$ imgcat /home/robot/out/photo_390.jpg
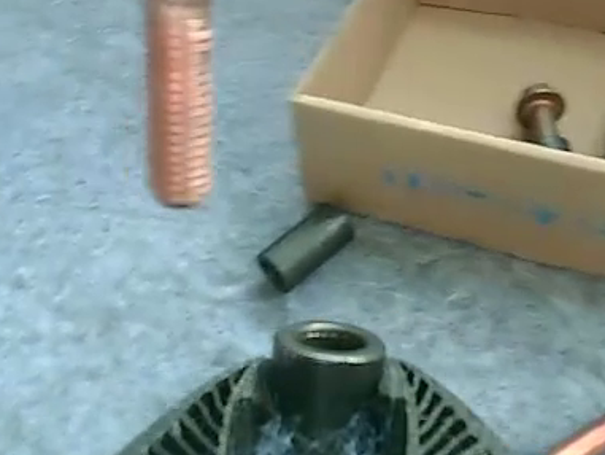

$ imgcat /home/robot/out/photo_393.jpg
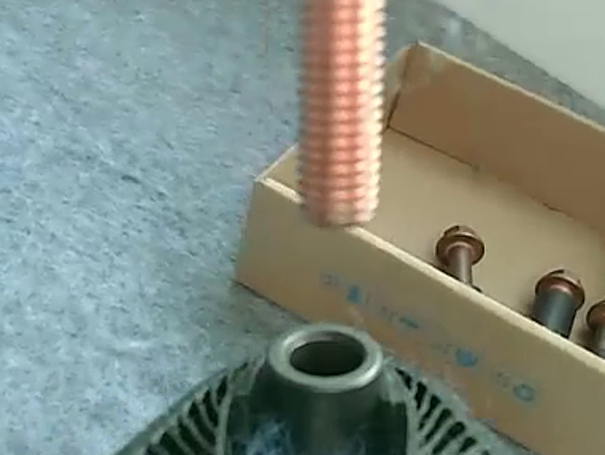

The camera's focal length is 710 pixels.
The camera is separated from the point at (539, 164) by 33.6 cm.
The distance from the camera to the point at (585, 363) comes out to 21.9 cm.
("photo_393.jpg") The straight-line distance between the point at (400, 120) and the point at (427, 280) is 15.4 cm.
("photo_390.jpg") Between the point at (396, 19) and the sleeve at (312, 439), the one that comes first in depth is the sleeve at (312, 439).
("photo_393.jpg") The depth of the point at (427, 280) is 23.3 cm.
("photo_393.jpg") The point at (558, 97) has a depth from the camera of 44.7 cm.
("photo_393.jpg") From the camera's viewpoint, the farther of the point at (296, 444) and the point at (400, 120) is the point at (400, 120).
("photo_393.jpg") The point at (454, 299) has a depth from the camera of 23.2 cm.
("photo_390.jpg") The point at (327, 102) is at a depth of 24.4 cm.
